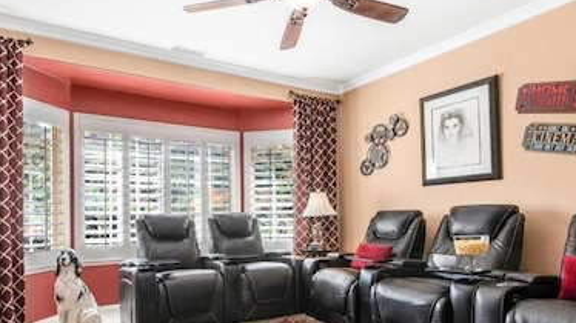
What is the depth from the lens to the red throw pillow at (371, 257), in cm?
380.2
